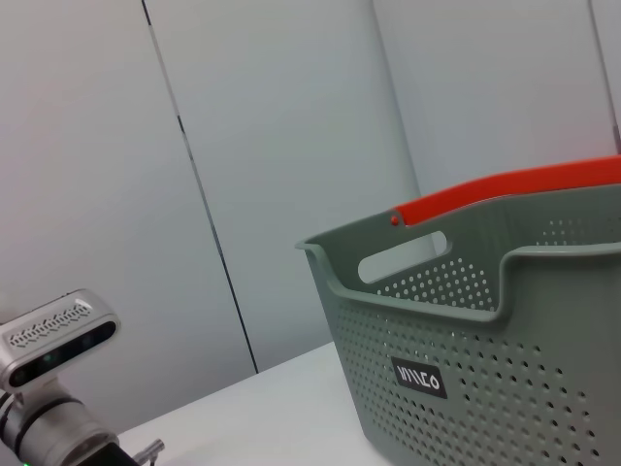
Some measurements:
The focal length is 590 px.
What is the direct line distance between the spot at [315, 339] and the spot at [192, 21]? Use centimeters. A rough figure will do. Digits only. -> 50
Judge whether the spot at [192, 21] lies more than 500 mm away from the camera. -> Yep
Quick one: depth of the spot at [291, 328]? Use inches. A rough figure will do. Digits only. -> 36
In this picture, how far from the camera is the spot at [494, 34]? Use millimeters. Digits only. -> 675
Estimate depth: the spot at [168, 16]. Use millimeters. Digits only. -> 825
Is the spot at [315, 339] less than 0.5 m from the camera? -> Nope
